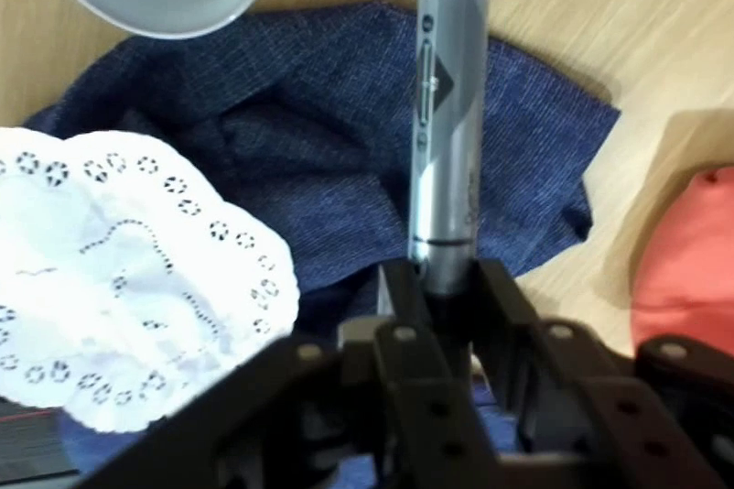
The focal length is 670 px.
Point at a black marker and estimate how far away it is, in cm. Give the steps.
Position in the image: (446, 111)
Opposite edges: (416, 96), (483, 99)
Span in pixels = sqrt((483 - 416)**2 + (99 - 96)**2) = 67 px
Physical span ~ 1.5 cm
Distance from the camera = focal length * physical span / span in pixels = 670 * 1.5 / 67 = 15.0 cm
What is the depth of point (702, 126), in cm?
39.8
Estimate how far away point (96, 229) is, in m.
0.376
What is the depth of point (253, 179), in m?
0.394
